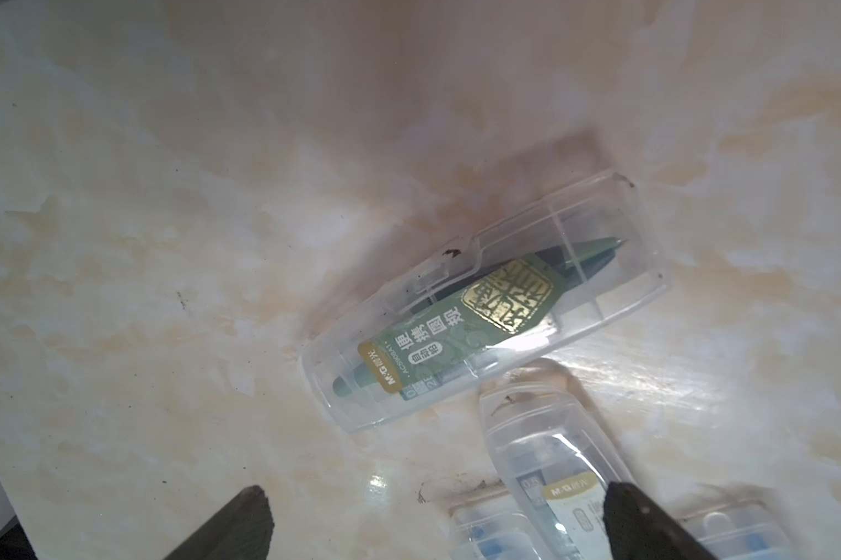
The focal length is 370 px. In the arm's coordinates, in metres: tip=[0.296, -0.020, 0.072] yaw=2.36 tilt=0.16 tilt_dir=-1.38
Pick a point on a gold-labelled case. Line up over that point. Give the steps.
Gold-labelled case: pixel (558, 471)
Going straight down, the gripper lands at: (446, 404)
Gap right in the picture ≈ 0.048 m
Gap up in the picture ≈ -0.041 m
Picture right, in the arm's axes = (cos(yaw), sin(yaw)) = (cos(2.36), sin(2.36)) = (-0.710, 0.704)
Picture up, in the arm's axes = (-sin(yaw), cos(yaw)) = (-0.704, -0.710)
Move = gap right × picture right + gap up × picture up = 0.048 × (-0.710, 0.704) + (-0.041) × (-0.704, -0.710) = (-0.005, 0.063) m
New position = tip + move = (0.296, -0.020) + (-0.005, 0.063) = (0.291, 0.043) m
Distance to move = √((-0.005)² + 0.063²) = 0.063 m
Lined up to begin with (within 0.02 m)? 0.063 ≥ 0.02, so no
